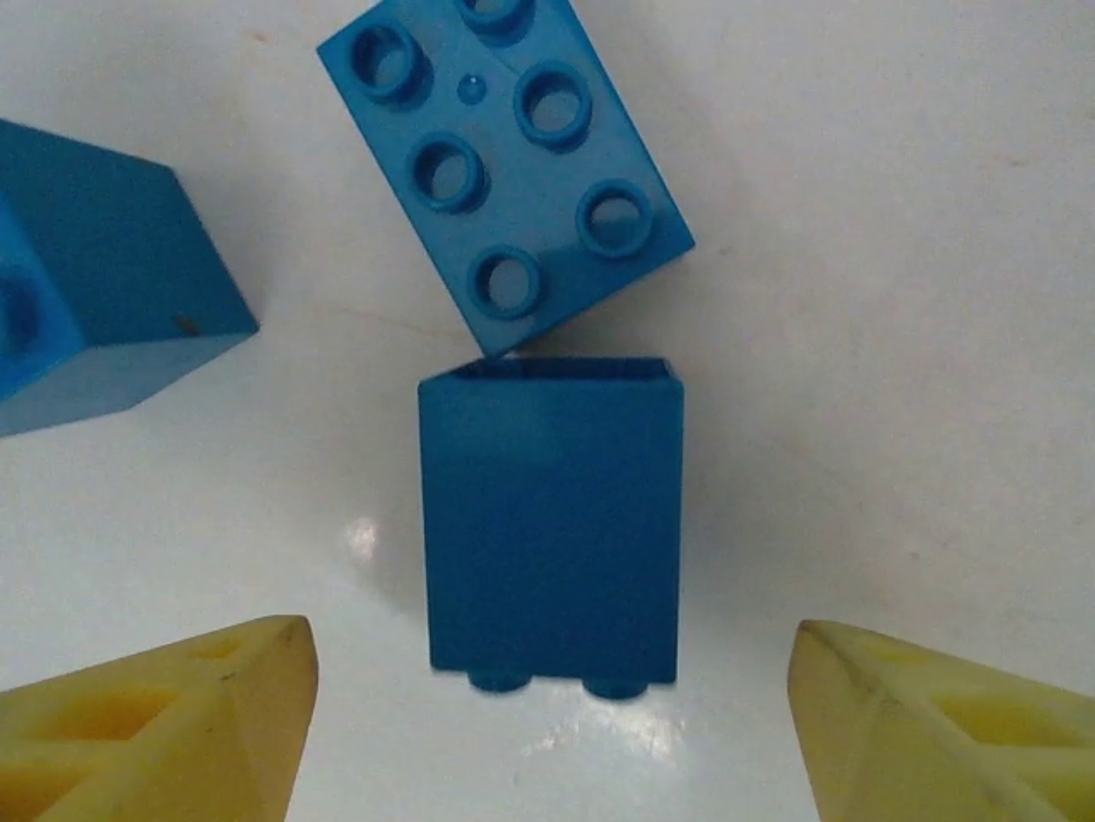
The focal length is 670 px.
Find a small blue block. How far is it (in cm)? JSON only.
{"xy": [491, 119], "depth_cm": 8.5}
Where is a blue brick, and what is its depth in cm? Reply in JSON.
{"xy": [120, 298], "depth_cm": 8.7}
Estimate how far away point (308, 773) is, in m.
0.13
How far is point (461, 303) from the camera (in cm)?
9.0
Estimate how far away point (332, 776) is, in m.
0.13
